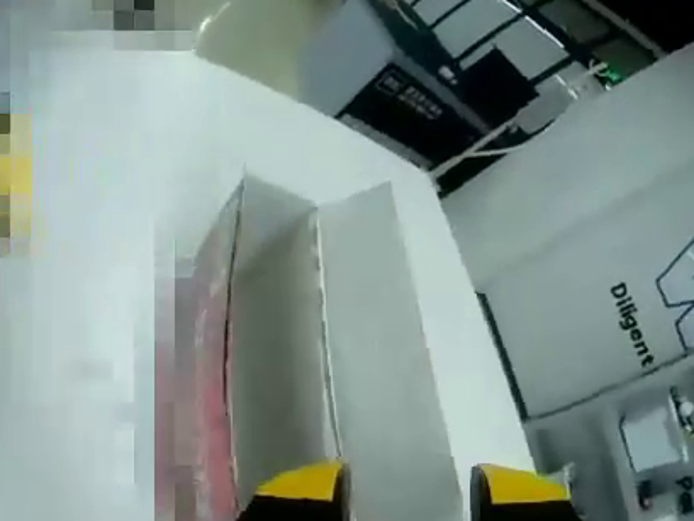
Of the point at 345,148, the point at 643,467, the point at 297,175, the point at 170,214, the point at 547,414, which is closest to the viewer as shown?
the point at 170,214

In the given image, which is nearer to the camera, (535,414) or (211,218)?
(211,218)

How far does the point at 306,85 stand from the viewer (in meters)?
2.369

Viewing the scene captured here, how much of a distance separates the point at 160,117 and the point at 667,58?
2721mm

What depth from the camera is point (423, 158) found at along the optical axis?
2353mm

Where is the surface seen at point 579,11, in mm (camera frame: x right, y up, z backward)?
(2239, 2784, -2529)

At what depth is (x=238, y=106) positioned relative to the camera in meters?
0.480

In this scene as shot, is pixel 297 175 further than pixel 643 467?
No

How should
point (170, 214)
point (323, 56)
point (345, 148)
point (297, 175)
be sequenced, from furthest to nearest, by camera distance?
1. point (323, 56)
2. point (345, 148)
3. point (297, 175)
4. point (170, 214)

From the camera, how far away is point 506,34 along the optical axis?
10.461 ft

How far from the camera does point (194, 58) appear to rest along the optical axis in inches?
18.32

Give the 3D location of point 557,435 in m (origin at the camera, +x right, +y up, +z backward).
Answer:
(1.236, -1.045, -1.700)

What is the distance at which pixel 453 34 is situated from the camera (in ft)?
12.436

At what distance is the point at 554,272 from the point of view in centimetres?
204.9

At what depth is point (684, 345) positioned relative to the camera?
4.268 feet

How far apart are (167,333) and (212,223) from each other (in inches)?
5.15

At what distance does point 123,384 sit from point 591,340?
2285 mm

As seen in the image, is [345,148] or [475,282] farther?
[475,282]

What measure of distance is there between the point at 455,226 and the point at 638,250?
128.2 centimetres

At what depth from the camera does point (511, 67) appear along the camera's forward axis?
2.646 m

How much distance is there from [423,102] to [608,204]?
125.1cm

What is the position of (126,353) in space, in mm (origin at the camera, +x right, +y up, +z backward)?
(-171, -64, -230)

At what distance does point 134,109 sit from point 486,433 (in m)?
0.640
